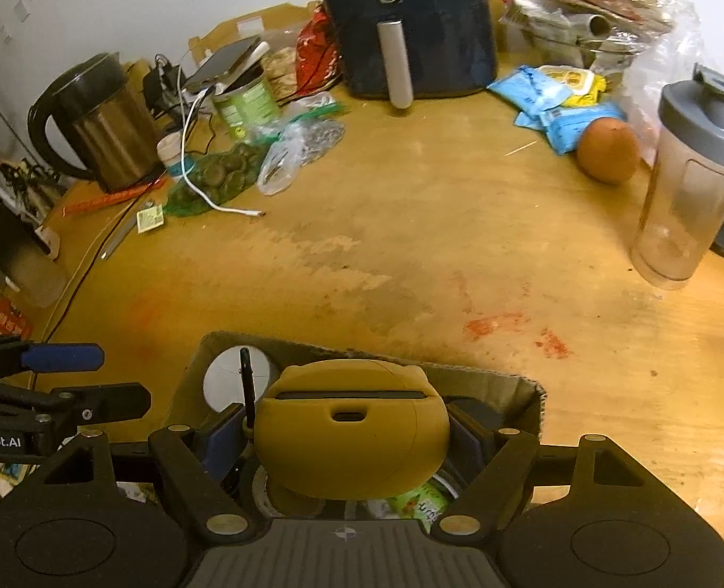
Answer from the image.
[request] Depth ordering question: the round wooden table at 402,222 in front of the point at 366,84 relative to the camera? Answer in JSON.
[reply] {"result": true}
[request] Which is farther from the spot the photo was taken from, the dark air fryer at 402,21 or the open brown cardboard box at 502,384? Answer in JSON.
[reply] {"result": "dark air fryer"}
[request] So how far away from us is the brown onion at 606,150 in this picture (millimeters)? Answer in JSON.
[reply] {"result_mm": 357}
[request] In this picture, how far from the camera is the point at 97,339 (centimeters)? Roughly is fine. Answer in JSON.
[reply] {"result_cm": 42}
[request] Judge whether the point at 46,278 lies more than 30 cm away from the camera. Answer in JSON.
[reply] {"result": true}
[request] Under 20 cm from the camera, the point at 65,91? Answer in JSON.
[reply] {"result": false}
